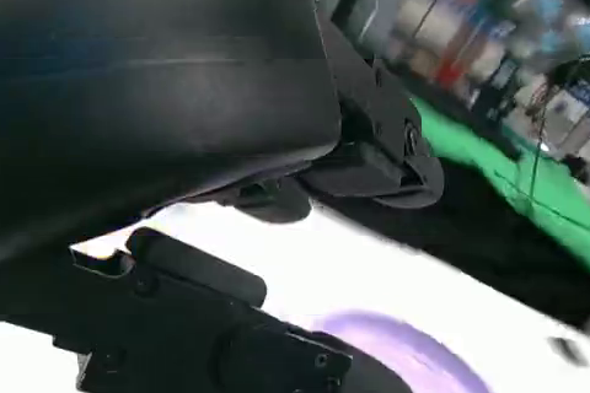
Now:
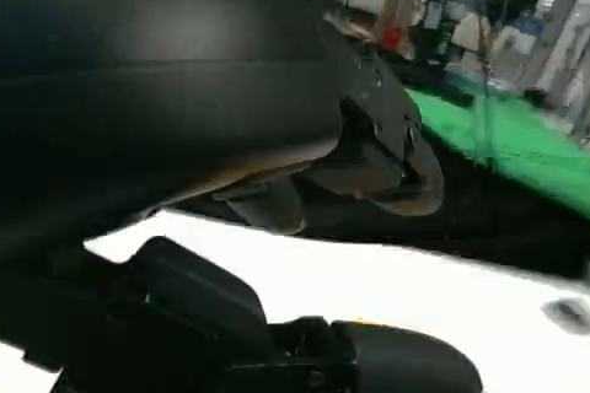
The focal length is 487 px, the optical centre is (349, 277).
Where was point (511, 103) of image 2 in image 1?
[553, 165]
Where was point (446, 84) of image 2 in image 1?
[501, 137]
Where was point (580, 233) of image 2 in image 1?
[588, 290]
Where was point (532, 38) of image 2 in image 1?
[584, 108]
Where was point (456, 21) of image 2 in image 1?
[522, 84]
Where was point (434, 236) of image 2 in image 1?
[463, 263]
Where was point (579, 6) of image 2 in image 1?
out of view
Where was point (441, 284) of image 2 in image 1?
[469, 298]
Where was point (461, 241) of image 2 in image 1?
[485, 273]
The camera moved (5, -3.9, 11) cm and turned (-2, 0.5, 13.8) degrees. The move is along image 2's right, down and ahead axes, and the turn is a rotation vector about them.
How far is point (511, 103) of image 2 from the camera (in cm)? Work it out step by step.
Match in image 1: (553, 165)
Lens distortion: small
Corrected for the turn = (553, 165) rotated by (2, -0.5, -13.8) degrees = (515, 102)
Disparity in x = 515 - 511 = 4 px, too small to triangulate
Depth ≈ 122.3 cm
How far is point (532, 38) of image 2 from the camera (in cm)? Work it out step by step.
Match in image 1: (584, 108)
Lens distortion: small
Corrected for the turn = (584, 108) rotated by (2, -0.5, -13.8) degrees = (533, 38)
Disparity in x = 533 - 532 = 1 px, too small to triangulate
Depth ≈ 526.7 cm
